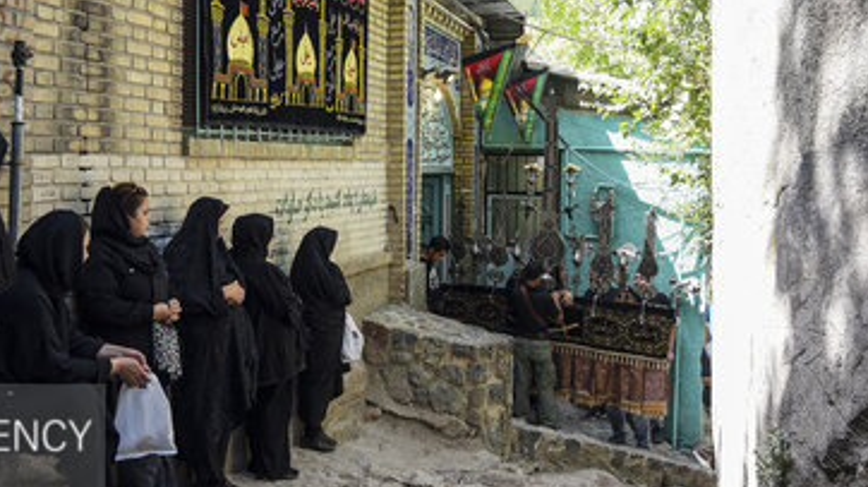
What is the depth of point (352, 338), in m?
6.301
